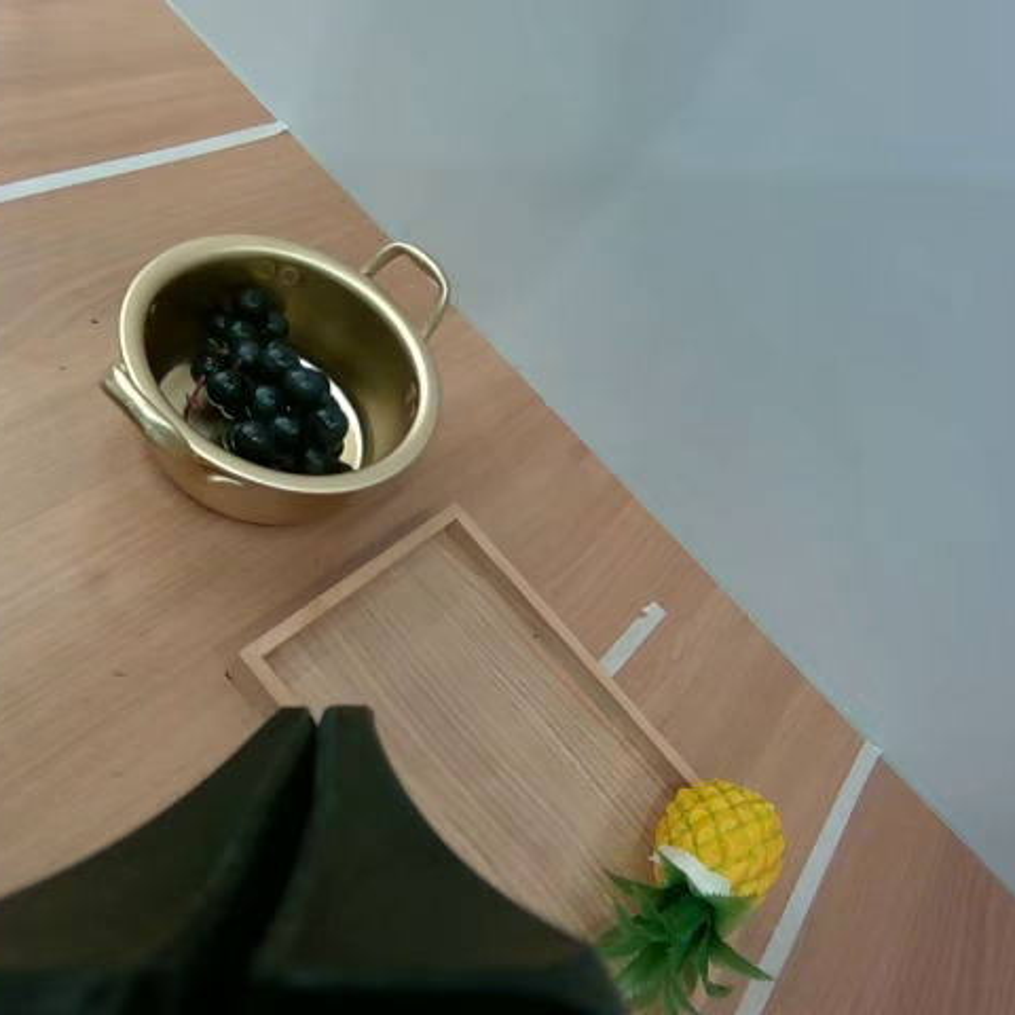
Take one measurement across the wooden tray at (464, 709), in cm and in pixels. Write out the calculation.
Physical size ≈ 19.3 cm
Edges: (347, 580), (604, 869)
Size in pixels = √((604 − 347)² + (869 − 580)²) = 387 px
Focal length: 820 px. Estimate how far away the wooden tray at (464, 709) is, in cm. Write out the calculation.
Distance from the camera = focal length × physical size / size in pixels = 820 × 19.3 / 387 = 40.9 cm
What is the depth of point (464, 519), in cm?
46.7
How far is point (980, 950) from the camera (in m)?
0.483
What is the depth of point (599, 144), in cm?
47.1
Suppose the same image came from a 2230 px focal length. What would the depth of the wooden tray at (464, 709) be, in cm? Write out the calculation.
Distance from the camera = focal length × physical size / size in pixels = 2230 × 19.3 / 387 = 111.2 cm
